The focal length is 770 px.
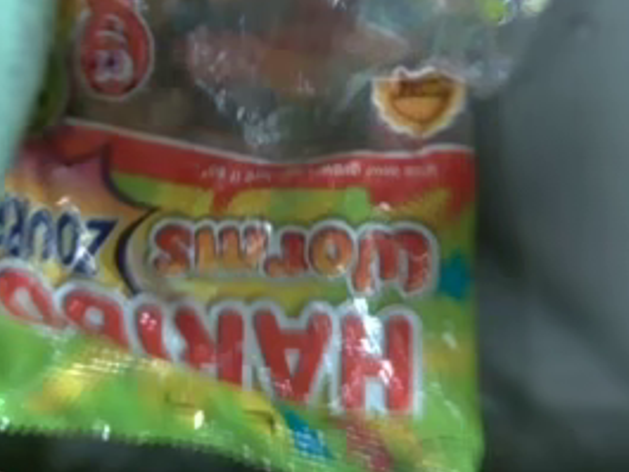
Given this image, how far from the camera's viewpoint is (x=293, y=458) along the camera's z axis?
0.186m

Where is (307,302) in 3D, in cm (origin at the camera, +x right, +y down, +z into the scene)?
(-0.1, 1.6, 18.1)

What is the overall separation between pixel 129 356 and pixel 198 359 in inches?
0.68

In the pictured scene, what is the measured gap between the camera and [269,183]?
0.180 meters

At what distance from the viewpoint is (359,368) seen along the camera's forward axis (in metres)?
0.180

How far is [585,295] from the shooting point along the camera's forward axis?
19.9 centimetres

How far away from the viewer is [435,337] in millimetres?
178

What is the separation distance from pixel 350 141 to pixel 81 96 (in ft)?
0.201

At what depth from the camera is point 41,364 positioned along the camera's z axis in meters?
0.194

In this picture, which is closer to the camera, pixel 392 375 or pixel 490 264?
pixel 392 375

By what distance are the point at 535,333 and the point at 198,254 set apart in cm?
9.1

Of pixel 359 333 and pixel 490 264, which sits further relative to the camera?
pixel 490 264

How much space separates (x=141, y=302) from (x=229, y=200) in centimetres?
3.2

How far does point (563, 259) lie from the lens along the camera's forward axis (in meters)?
0.198

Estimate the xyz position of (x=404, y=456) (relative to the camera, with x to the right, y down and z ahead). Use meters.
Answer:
(0.021, 0.052, 0.180)

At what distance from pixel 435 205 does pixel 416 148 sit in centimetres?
1.4

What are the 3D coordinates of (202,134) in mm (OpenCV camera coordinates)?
(-25, -23, 179)

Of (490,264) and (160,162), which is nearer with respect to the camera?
(160,162)

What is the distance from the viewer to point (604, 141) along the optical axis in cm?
19.1

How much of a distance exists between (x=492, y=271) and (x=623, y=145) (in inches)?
1.79

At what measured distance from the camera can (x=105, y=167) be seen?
0.591 ft
